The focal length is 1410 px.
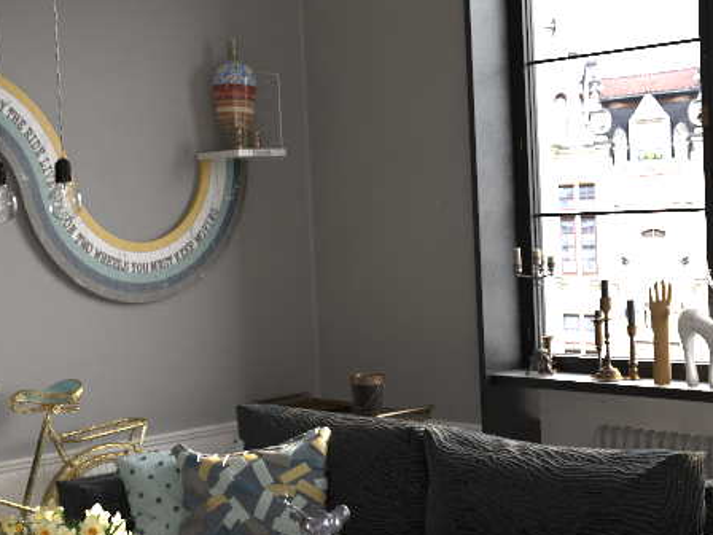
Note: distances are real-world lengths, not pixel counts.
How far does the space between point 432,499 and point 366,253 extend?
6.16 ft

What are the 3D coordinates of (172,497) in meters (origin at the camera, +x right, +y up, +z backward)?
(-0.60, -0.75, -4.57)

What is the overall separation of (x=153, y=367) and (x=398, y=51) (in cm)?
161

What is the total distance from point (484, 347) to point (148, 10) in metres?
1.87

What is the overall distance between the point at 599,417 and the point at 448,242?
884 millimetres

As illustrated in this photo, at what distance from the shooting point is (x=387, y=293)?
586cm

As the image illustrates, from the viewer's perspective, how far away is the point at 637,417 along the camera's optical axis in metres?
5.38

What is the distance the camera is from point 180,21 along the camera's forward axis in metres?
5.66

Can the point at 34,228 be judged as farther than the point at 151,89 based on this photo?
No

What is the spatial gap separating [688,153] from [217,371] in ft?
119

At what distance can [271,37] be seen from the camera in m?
6.00

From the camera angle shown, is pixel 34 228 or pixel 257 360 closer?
pixel 34 228

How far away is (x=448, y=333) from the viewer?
5.63 meters

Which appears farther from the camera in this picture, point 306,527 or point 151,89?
point 151,89

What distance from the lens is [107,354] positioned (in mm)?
5408

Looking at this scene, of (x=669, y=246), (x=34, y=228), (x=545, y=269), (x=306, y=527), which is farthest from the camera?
(x=669, y=246)

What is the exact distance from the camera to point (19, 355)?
5130 mm

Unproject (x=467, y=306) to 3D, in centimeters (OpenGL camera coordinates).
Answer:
(43, -15, -556)

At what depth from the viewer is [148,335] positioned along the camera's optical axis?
5.55m

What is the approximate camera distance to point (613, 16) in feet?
138

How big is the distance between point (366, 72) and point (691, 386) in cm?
187

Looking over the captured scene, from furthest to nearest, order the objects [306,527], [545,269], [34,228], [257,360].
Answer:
[257,360]
[545,269]
[34,228]
[306,527]

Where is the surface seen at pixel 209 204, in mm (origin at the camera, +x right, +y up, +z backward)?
(-601, 257, -5717)
